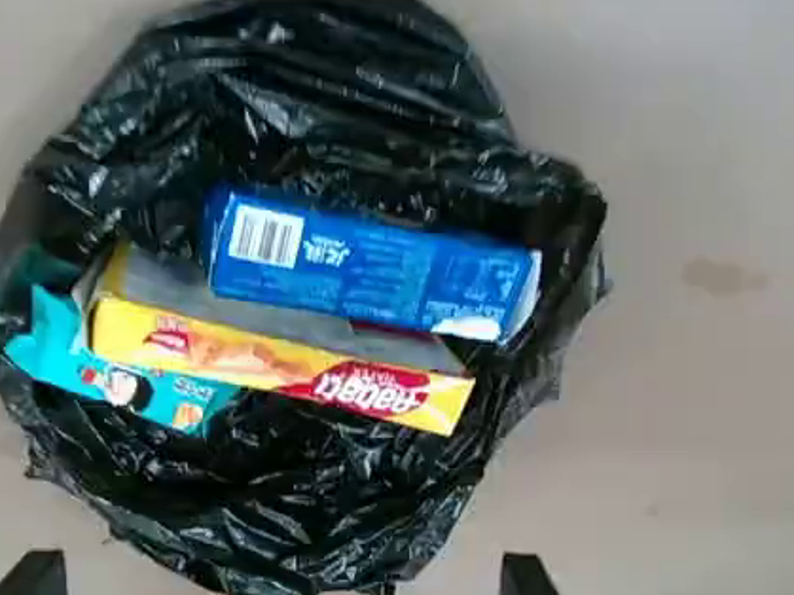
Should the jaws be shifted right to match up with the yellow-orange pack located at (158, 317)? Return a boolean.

false

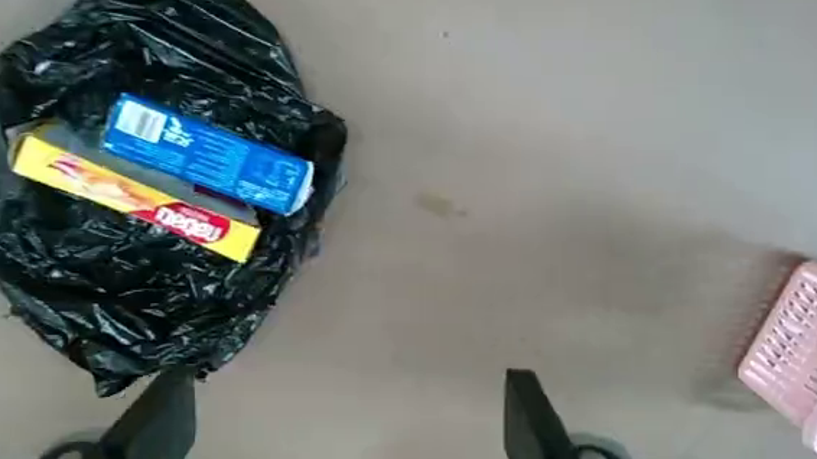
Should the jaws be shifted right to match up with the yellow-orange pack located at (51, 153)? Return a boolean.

false

